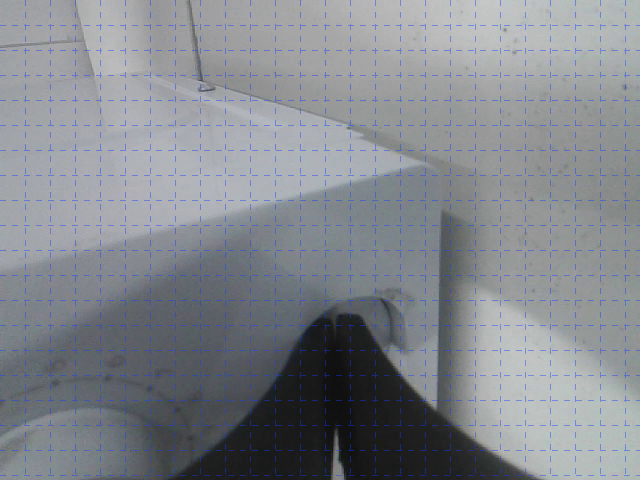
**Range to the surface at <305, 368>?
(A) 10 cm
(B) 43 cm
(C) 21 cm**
A

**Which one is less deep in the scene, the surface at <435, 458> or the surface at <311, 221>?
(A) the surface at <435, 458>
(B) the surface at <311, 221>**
A

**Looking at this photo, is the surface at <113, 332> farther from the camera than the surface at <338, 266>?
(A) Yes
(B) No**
B

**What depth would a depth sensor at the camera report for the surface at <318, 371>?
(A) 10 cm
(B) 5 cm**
A

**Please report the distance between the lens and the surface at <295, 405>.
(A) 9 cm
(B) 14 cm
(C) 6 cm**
A

